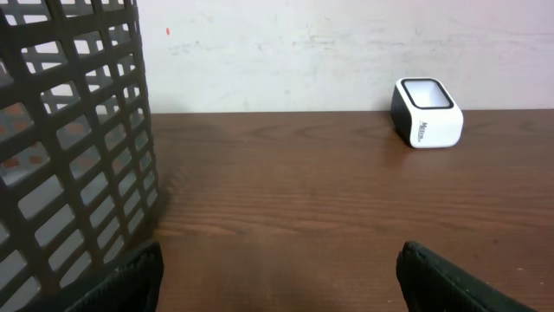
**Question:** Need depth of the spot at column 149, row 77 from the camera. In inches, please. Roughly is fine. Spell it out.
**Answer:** Twenty-three inches.

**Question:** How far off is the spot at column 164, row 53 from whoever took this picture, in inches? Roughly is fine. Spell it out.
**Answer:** Twenty-two inches.

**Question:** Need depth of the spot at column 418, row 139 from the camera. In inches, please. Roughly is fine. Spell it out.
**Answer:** Nineteen inches.

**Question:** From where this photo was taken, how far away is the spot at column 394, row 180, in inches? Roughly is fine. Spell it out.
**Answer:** Sixteen inches.

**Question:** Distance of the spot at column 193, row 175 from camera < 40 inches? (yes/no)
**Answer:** Yes.

